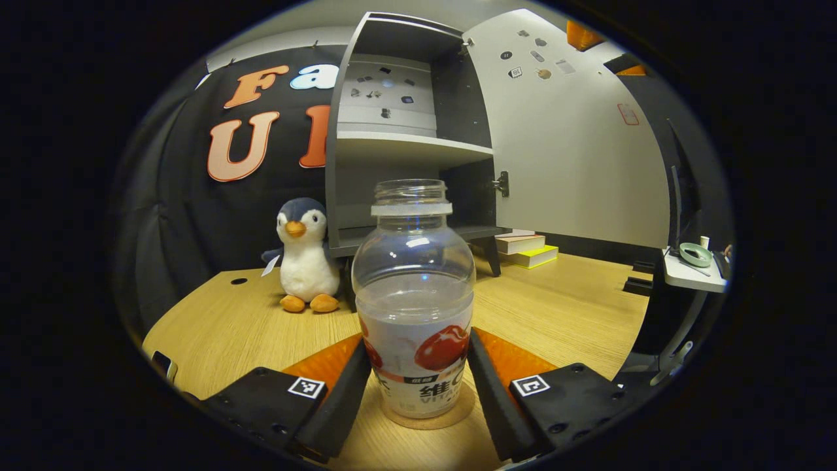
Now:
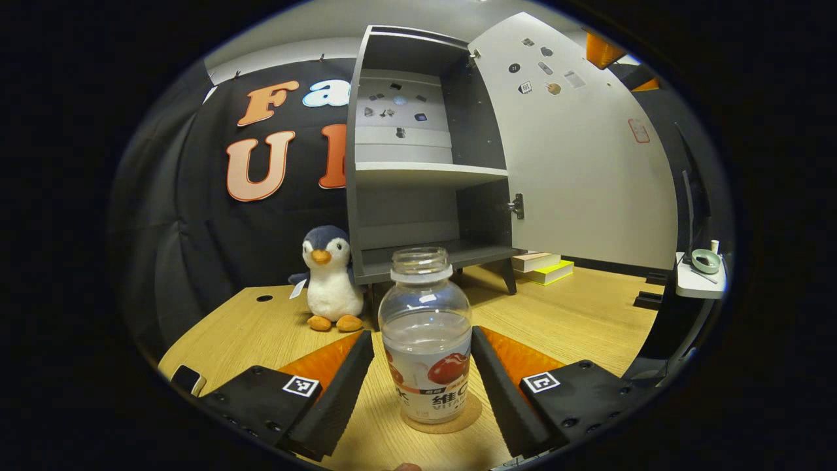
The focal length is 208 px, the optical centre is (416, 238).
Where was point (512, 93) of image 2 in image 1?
[502, 78]
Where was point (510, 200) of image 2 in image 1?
[495, 178]
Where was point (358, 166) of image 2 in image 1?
[340, 137]
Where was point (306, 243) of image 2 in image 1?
[280, 215]
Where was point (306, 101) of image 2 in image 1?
[294, 83]
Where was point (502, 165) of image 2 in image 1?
[488, 144]
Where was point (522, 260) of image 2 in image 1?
[506, 242]
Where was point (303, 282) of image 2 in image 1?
[276, 259]
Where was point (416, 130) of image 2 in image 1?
[401, 111]
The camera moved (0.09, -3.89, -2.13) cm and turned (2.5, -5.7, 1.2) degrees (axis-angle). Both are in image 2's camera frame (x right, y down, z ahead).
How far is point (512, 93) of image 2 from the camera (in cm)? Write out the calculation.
In image 1: (502, 78)
Lens distortion: too large to triangulate
Depth ~ 35.0 cm
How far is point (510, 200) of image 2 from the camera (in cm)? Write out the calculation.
In image 1: (495, 178)
Lens distortion: too large to triangulate
Depth ~ 44.3 cm
